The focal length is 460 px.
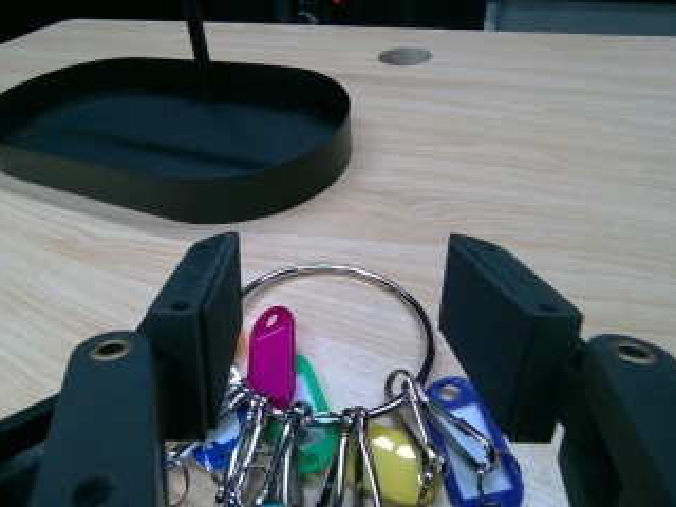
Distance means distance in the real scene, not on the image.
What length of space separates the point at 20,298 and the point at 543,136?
0.320 metres

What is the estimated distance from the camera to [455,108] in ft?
1.130

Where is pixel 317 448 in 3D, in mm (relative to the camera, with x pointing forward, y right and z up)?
(147, -7, -63)

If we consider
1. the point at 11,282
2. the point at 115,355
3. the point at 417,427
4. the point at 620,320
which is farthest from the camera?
the point at 11,282

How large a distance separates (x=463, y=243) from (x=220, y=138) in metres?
0.263

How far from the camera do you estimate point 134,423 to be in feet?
0.173

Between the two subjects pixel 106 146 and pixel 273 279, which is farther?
pixel 106 146

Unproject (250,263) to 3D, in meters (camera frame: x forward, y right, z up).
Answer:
(0.227, -0.044, -0.005)

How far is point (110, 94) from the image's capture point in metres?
0.405

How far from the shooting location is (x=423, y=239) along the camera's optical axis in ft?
0.770

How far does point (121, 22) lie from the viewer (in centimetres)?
60.7

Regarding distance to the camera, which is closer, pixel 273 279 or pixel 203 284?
pixel 203 284

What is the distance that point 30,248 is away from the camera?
9.67 inches

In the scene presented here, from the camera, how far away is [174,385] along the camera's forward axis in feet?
0.239

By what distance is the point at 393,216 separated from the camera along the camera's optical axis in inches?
9.83

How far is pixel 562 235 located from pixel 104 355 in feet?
0.728

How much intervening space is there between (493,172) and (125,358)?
253mm

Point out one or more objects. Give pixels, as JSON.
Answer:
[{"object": "key ring", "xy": [339, 307]}]
